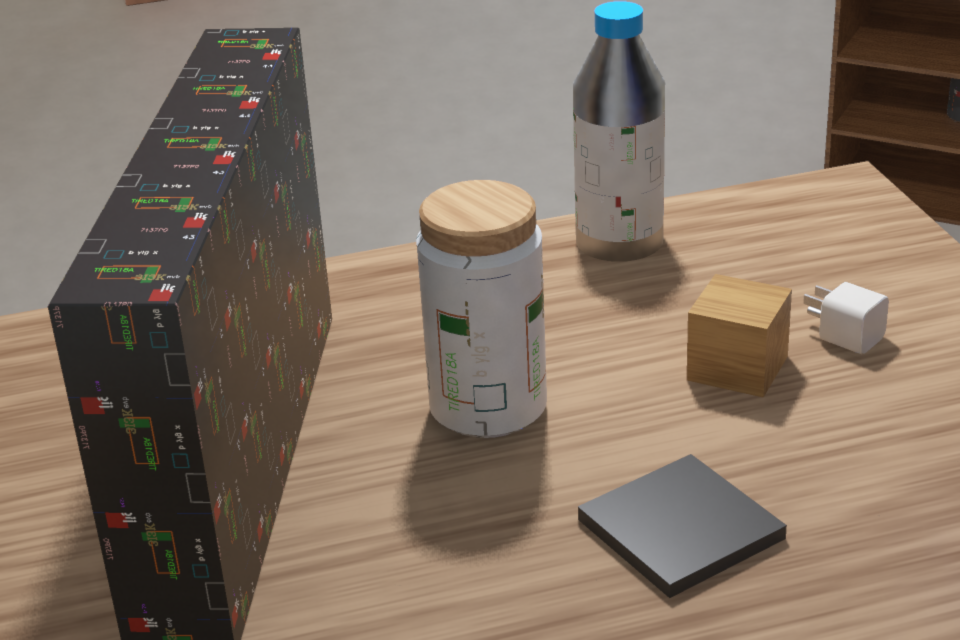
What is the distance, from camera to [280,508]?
2.872 ft

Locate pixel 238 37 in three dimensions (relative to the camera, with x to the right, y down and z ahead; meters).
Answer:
(-0.136, -0.159, 0.923)

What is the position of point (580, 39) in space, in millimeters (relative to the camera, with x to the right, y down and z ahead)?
(226, -630, 3677)

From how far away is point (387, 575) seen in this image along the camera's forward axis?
825 mm

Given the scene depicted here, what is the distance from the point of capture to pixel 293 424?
2.999ft

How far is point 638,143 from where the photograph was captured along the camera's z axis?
3.402ft

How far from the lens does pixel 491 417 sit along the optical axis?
0.906m

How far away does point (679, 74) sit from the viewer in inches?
137.30

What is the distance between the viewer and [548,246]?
1.103 m

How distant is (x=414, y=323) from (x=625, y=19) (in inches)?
9.02

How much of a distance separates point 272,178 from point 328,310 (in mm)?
176

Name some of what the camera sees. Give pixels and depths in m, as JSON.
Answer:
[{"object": "bottle", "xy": [619, 141], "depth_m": 1.034}, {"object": "jar", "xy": [482, 307], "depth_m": 0.868}]

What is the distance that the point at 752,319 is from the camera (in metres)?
0.925

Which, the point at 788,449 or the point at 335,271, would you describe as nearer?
the point at 788,449

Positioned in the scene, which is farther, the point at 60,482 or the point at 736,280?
the point at 736,280

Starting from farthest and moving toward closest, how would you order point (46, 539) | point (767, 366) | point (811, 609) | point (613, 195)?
1. point (613, 195)
2. point (767, 366)
3. point (46, 539)
4. point (811, 609)

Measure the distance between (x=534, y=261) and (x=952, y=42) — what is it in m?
2.181

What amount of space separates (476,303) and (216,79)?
183 mm
